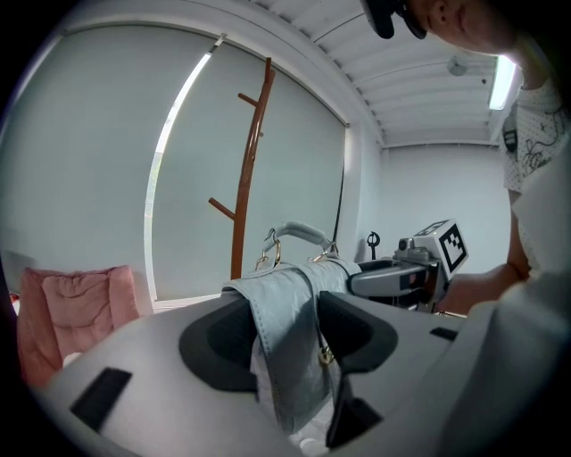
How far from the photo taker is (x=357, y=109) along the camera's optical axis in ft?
4.05

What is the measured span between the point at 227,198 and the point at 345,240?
52.32 inches

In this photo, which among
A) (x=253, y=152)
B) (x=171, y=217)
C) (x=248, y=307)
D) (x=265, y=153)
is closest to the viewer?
(x=248, y=307)

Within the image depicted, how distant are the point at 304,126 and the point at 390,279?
1349 millimetres

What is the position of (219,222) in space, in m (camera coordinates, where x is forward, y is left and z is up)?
(0.745, 0.400, 0.028)

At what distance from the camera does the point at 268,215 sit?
949 mm

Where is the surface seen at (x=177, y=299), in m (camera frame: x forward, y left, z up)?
(0.611, 0.651, -0.429)

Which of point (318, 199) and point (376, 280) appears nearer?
point (376, 280)

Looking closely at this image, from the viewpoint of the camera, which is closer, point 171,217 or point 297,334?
point 297,334

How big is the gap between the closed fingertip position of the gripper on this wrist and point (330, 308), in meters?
0.04

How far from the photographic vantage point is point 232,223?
795mm

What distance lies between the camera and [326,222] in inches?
55.11

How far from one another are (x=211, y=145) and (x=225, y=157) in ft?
0.37

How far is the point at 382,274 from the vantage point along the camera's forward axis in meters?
0.13

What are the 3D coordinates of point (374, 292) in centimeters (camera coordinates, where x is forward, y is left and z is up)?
(13.2, -10.1, -7.6)

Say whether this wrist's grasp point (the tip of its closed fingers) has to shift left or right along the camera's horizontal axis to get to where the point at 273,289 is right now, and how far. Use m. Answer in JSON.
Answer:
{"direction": "left", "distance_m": 0.018}

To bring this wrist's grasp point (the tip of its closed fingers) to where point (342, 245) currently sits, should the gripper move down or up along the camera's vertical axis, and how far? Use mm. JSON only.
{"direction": "down", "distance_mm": 168}

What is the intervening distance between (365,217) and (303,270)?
5.784ft

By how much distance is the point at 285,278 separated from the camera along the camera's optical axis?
0.321 feet

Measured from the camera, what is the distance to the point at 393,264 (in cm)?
18.5

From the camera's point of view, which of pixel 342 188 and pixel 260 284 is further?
pixel 342 188

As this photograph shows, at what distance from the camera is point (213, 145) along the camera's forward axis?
0.66m

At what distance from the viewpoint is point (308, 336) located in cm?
8.8

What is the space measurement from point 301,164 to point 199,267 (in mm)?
1066

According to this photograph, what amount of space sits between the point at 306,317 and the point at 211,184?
809 millimetres

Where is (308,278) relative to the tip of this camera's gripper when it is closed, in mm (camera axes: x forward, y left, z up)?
(-10, -8, 13)

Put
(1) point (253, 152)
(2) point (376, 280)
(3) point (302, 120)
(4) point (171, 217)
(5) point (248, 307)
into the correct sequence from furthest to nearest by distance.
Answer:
(3) point (302, 120) → (4) point (171, 217) → (1) point (253, 152) → (2) point (376, 280) → (5) point (248, 307)
